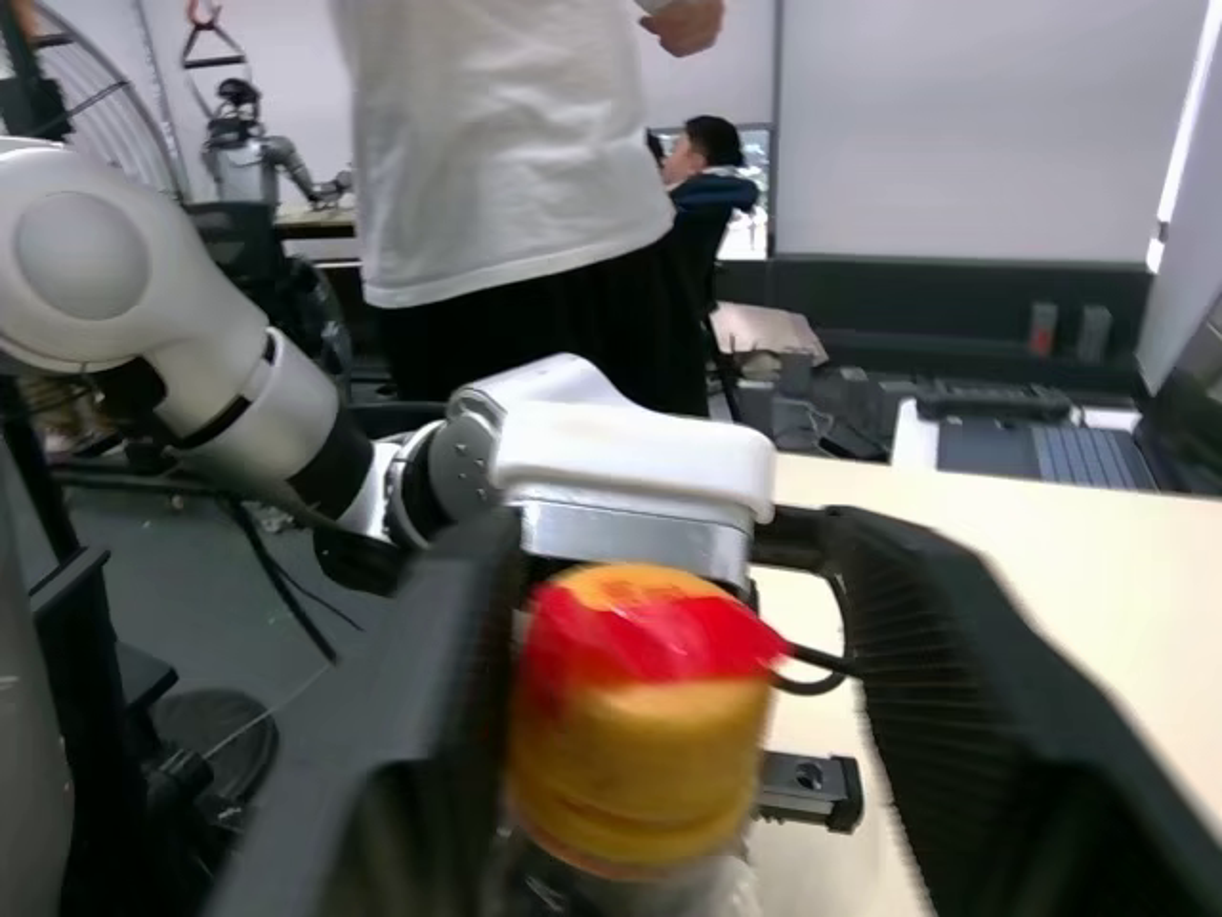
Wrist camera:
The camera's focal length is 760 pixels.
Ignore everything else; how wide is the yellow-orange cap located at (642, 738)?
2.8 centimetres
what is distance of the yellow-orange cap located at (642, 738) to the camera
7.3 centimetres
